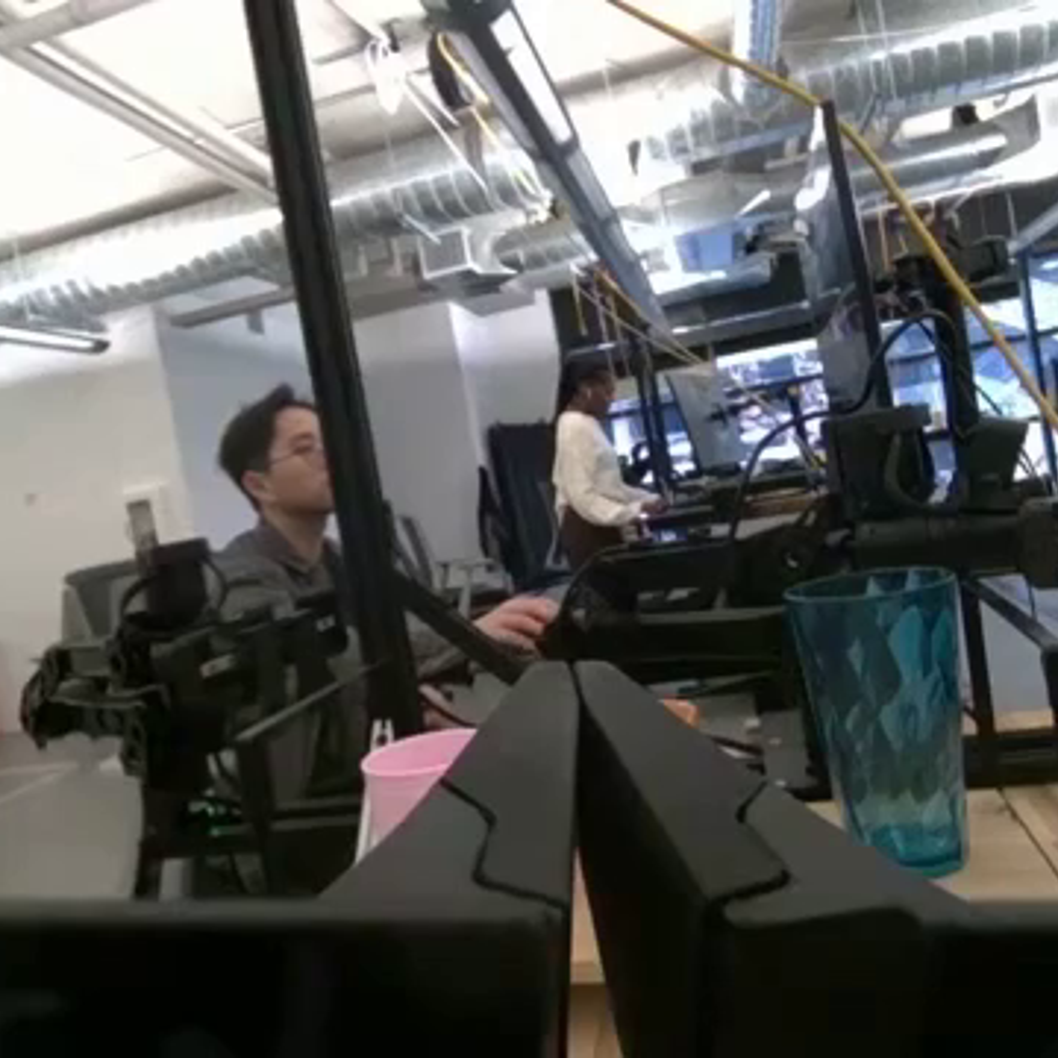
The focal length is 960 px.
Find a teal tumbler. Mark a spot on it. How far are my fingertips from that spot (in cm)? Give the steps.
Where the fingertips would meet: pixel (584, 700), depth ≈ 10.9 cm
Teal tumbler: pixel (874, 618), depth ≈ 48.9 cm
Ahead = object depth - fingertip depth = 48.9 - 10.9 = 38.0 cm
Right of the fingertips ≈ 18.6 cm
Down from the fingertips ≈ 2.3 cm
Distance = √(ahead² + right² + down²) = √(38.0² + 18.6² + 2.3²) = 42.4 cm
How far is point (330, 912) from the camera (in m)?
0.036
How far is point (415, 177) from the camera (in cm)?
427.7
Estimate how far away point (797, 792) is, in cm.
72.9
